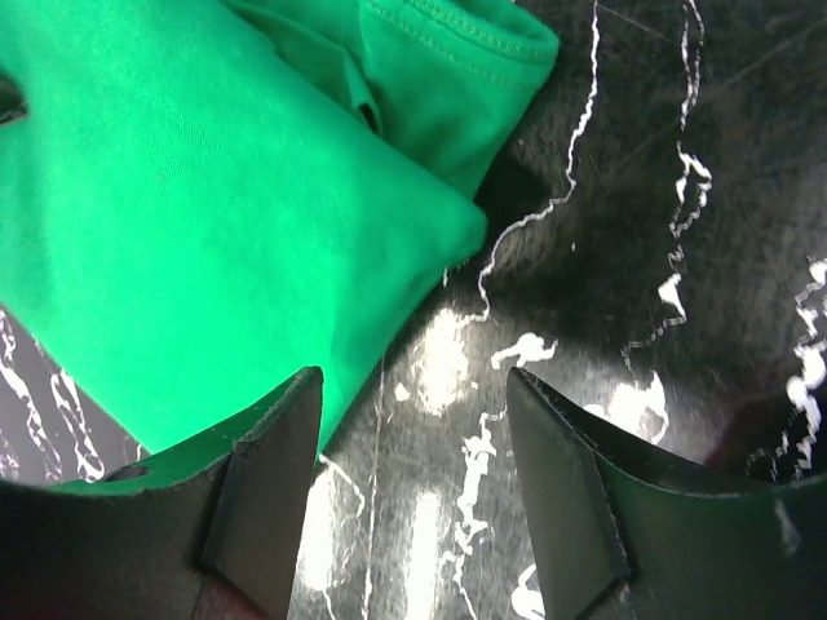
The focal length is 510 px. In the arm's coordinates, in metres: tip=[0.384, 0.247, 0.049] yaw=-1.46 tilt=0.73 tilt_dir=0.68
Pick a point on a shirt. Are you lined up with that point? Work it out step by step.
Shirt: pixel (181, 220)
Spot straight below the gripper: (459, 343)
Error right in the picture ≈ -0.093 m
Error up in the picture ≈ 0.044 m
Picture right, in the arm's axes = (cos(yaw), sin(yaw)) = (cos(-1.46), sin(-1.46)) = (0.111, -0.994)
Picture up, in the arm's axes = (-sin(yaw), cos(yaw)) = (0.994, 0.111)
Move = error right × picture right + error up × picture up = -0.093 × (0.111, -0.994) + 0.044 × (0.994, 0.111) = (0.033, 0.097) m
New position = tip + move = (0.384, 0.247) + (0.033, 0.097) = (0.417, 0.344) m
Length of the move = √(0.033² + 0.097²) = 0.102 m
Lined up (within 0.02 m)? 0.102 ≥ 0.02, so no
